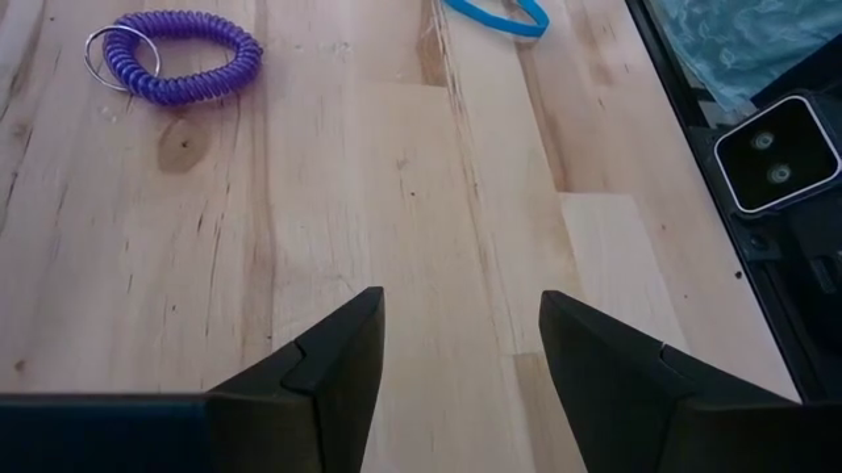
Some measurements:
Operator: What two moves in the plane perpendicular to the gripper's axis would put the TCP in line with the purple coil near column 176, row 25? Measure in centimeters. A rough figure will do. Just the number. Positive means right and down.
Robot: [-11, -8]
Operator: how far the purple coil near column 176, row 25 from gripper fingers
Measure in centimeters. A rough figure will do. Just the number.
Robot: 17
